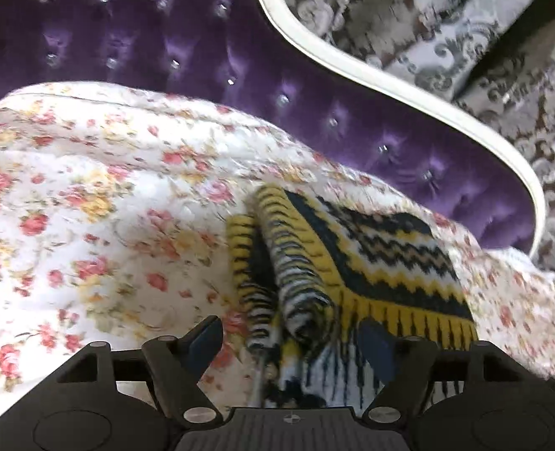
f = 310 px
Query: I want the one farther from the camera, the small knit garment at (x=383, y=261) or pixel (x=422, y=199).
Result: pixel (x=422, y=199)
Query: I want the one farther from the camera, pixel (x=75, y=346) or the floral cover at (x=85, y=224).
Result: floral cover at (x=85, y=224)
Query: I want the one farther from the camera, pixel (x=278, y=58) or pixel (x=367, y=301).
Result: pixel (x=278, y=58)
